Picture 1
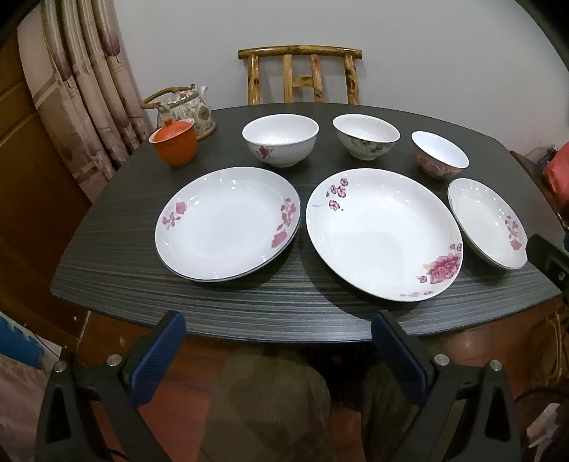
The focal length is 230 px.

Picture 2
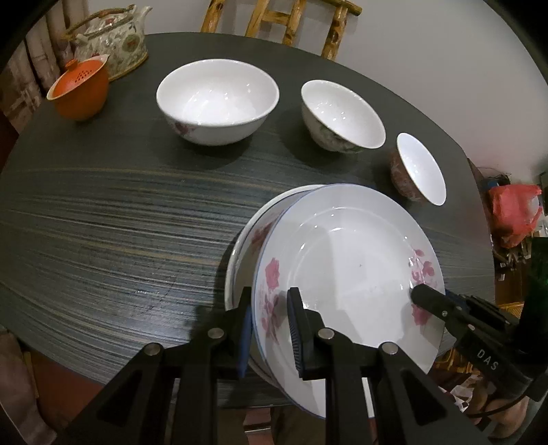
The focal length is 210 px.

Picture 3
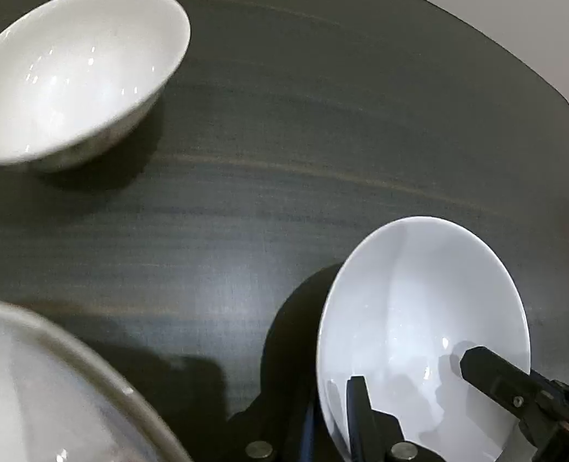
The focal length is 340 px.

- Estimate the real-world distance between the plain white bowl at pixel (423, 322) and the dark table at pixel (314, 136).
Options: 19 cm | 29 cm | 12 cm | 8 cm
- 12 cm
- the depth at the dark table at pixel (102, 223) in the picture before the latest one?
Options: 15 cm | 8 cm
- 15 cm
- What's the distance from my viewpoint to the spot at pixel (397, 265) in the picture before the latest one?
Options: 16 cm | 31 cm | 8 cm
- 16 cm
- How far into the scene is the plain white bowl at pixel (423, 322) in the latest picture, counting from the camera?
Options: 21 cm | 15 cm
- 15 cm
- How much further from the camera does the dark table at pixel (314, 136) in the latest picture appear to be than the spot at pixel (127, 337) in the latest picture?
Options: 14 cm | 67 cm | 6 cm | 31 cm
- 6 cm
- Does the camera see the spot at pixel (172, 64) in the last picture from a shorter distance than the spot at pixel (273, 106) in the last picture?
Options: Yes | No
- Yes
